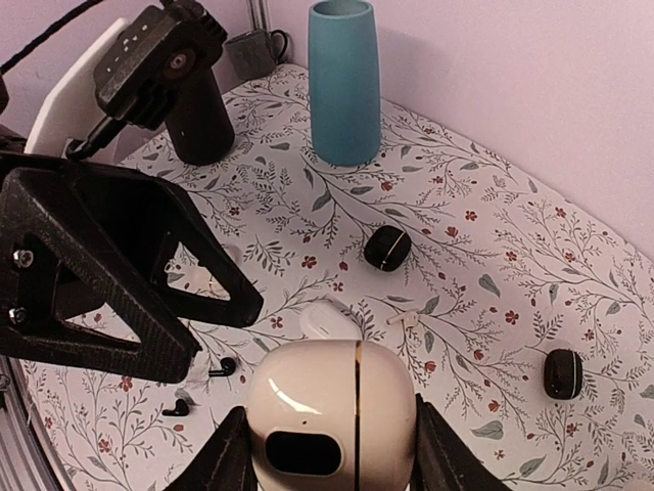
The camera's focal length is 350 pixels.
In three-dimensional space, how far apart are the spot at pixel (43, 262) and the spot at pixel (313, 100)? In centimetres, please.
I'd say 38.0 centimetres.
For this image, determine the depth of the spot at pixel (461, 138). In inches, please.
Around 19.9 inches.
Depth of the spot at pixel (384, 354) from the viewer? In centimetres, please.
About 8.4 centimetres.
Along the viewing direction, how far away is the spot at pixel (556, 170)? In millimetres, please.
Depth: 421 millimetres.
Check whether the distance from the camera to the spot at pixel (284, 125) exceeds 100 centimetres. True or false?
False.
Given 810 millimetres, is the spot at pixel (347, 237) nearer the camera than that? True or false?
True.
